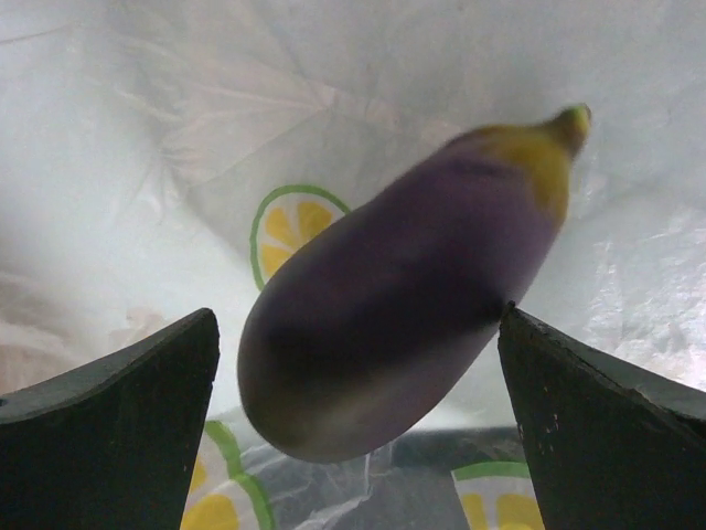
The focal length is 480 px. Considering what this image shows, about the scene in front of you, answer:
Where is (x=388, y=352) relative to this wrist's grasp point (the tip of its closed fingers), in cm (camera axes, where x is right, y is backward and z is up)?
(0.8, 1.6, -0.7)

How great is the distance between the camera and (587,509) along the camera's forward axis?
93 millimetres

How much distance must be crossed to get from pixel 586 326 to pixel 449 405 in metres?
0.070

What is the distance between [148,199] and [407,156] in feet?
0.524

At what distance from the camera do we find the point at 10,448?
0.061 m

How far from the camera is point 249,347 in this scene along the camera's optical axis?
0.142 meters

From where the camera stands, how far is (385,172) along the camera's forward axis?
0.643ft

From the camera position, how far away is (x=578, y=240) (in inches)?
6.63

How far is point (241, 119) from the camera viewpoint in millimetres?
225

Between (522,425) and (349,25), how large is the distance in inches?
6.22

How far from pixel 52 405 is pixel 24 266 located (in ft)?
1.110

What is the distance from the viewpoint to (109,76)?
0.259 m

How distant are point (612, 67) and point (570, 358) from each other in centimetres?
10.1

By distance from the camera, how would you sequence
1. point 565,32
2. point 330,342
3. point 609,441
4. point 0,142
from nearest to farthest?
point 609,441 < point 330,342 < point 565,32 < point 0,142

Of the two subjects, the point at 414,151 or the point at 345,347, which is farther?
the point at 414,151

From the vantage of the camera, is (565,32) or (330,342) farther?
(565,32)

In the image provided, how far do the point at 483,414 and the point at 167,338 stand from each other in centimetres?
14.2

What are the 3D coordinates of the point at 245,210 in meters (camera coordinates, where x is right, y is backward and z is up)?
(-0.054, -0.238, 0.027)

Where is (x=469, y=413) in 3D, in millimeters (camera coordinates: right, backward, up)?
(51, -207, -65)

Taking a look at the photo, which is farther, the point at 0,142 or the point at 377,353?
the point at 0,142

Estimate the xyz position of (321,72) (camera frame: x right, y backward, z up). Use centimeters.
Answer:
(-1.3, -19.8, 8.0)

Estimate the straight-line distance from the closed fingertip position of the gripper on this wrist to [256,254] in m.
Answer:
0.108

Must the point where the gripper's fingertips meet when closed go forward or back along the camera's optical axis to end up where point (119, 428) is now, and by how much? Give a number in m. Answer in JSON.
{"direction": "back", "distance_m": 0.061}

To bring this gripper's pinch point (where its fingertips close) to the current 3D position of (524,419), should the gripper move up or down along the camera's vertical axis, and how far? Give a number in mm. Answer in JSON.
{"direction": "down", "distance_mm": 24}

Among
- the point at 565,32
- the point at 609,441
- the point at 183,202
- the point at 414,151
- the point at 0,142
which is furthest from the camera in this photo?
the point at 0,142

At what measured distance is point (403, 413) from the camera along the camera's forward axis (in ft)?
0.474

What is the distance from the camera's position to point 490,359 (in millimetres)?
196
